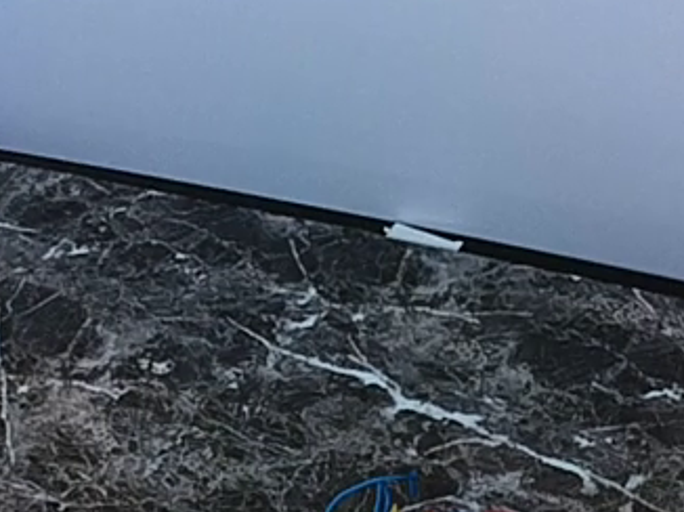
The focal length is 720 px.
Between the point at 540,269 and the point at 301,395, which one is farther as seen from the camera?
the point at 540,269

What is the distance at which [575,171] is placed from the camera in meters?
0.50

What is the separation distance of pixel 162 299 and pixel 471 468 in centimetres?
26.5

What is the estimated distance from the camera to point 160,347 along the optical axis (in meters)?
0.51

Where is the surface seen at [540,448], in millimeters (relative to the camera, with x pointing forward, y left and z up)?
(422, -121, -119)

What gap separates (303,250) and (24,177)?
0.32 metres

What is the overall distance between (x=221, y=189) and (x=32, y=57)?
0.23 m

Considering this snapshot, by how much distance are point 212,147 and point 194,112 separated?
1.51 inches

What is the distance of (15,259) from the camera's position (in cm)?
59.0

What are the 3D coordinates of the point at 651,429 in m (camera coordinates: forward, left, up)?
(0.420, -0.196, -0.111)

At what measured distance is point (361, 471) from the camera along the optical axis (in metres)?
0.42

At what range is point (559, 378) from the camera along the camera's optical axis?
45.6 centimetres

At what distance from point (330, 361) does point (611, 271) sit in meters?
0.23

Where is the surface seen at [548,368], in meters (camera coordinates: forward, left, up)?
(0.464, -0.138, -0.075)

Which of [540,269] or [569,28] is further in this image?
[540,269]

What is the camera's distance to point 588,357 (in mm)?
466

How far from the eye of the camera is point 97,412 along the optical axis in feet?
1.55

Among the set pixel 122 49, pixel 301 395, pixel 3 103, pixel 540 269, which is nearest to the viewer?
pixel 301 395

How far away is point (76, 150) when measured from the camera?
70.1cm

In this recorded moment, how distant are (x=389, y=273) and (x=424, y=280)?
28mm

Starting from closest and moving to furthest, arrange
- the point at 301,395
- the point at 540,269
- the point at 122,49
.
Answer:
the point at 301,395
the point at 540,269
the point at 122,49

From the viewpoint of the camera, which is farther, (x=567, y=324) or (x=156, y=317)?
(x=156, y=317)

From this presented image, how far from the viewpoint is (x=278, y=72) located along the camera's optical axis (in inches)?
21.40
